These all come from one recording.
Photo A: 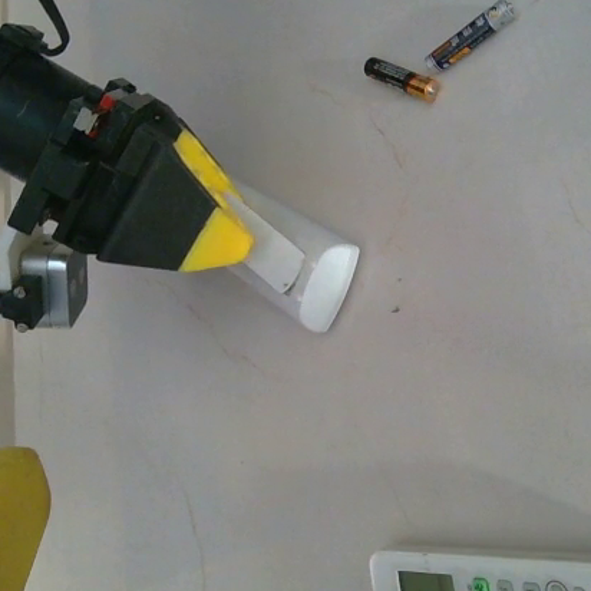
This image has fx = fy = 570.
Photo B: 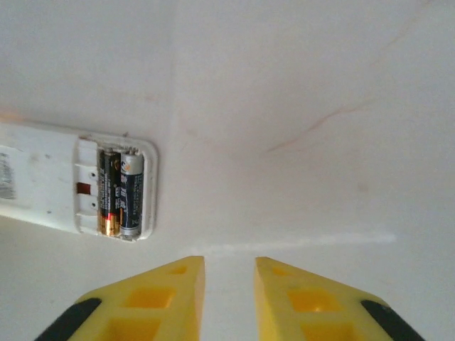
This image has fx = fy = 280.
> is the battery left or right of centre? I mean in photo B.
Left
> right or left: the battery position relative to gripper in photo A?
Right
